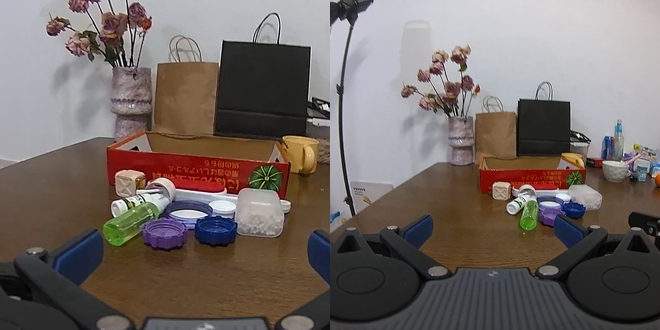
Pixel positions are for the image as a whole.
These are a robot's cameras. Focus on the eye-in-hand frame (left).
As seen in the photo, which lies farther from the camera: the purple ridged screw lid at pixel (165, 233) or the beige wooden cube at pixel (129, 184)? Reply in plain English.
Answer:
That would be the beige wooden cube.
How wide does the blue ridged screw lid at pixel (215, 230) measure? Reply in plain English.
Answer:
Around 2.0in, I'd say.
Quick one: is the purple ridged screw lid at pixel (165, 233) under 1in wide?
Answer:
no
I want to know how far the beige wooden cube at pixel (129, 184) is from the brown wooden table at pixel (248, 280). Reply in plain English.
Answer:
My estimate is 10.6in.
